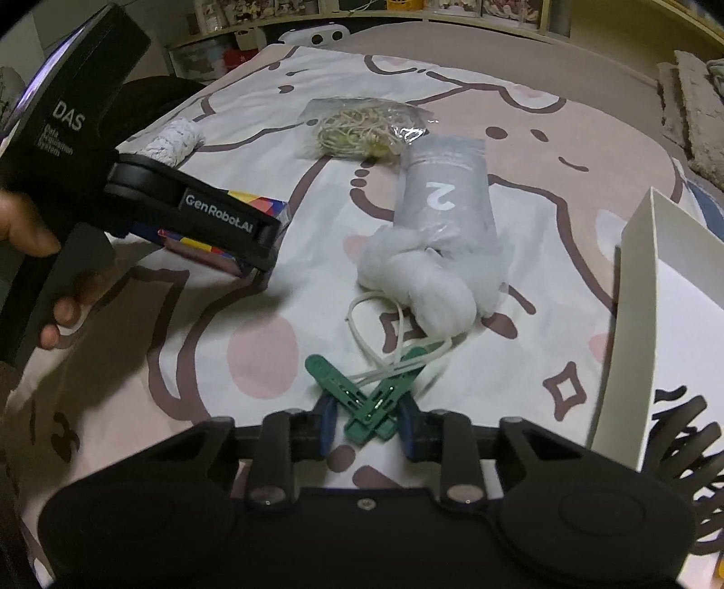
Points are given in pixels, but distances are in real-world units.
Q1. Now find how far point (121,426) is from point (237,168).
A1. They're about 24.1 cm apart.

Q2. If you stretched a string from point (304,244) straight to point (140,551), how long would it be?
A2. Looks like 20.7 cm.

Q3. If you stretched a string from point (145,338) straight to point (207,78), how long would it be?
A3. Just about 169.9 cm.

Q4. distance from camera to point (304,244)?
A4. The depth is 22.2 cm.

